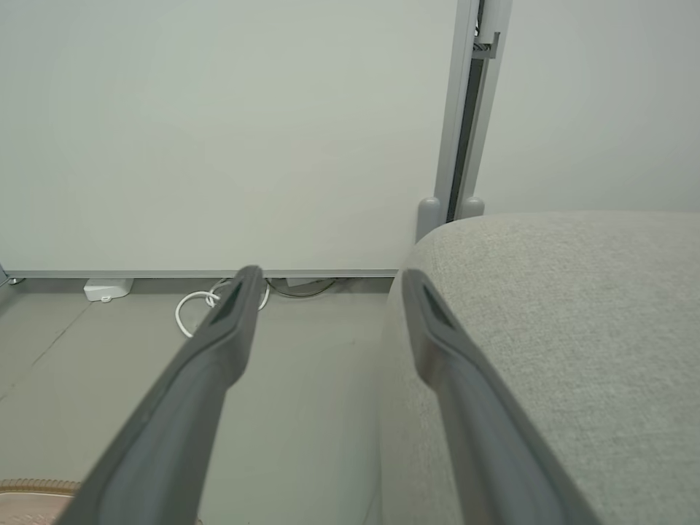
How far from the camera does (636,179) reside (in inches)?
25.33

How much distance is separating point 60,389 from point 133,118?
49.3 centimetres

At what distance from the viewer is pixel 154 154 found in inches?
24.20

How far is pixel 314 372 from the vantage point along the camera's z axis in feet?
2.09

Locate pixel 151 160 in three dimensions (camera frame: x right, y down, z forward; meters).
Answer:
(-0.359, -0.184, 0.621)

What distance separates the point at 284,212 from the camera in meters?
0.68

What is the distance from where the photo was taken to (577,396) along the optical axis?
0.598 ft

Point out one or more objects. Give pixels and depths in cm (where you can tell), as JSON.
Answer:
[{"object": "seat", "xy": [600, 329], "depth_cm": 21.5}, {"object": "white cable", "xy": [199, 310]}]

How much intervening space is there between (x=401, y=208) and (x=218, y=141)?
35.0cm

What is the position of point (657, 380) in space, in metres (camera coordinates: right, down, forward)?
(0.156, 0.060, 0.181)

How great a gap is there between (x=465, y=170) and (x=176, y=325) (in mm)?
648

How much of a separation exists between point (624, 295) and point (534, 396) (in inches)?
4.25

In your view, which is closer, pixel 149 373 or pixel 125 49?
pixel 125 49

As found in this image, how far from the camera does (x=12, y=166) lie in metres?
0.62

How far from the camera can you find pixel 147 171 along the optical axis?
0.63 metres

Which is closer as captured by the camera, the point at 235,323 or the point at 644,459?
the point at 235,323

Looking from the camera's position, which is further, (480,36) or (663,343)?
(480,36)

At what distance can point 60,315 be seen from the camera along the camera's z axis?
751mm
